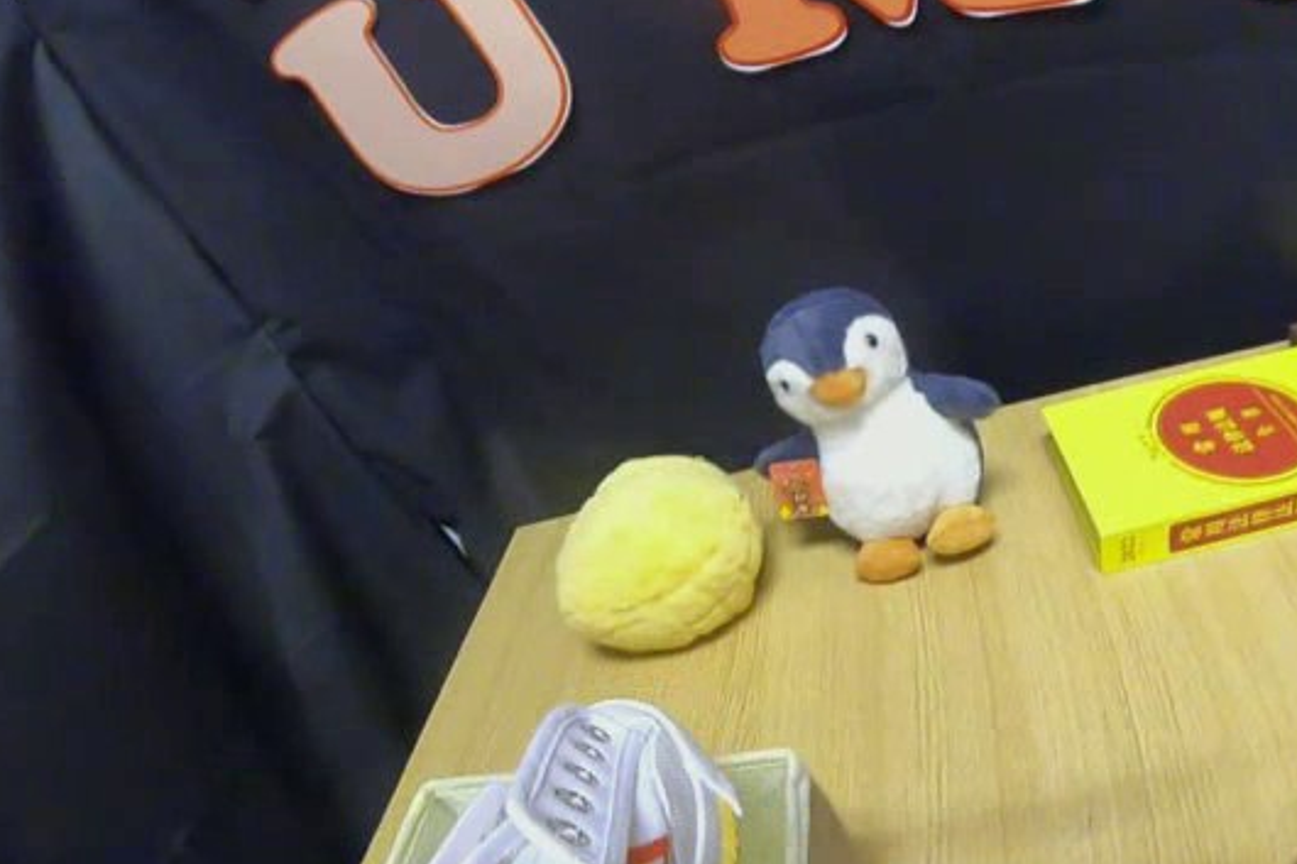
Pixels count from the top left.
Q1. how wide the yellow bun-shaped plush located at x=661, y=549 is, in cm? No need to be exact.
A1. Approximately 14 cm.

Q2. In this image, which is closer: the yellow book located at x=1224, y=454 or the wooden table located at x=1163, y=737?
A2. The wooden table is in front.

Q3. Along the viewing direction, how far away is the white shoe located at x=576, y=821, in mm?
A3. Somewhere near 148 mm.

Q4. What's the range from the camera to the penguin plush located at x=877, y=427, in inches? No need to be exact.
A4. Depth: 20 in.

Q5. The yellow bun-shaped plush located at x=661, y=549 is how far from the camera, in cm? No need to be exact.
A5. 54 cm or so.

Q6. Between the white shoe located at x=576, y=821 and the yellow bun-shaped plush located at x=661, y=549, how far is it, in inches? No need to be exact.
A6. That's roughly 16 in.

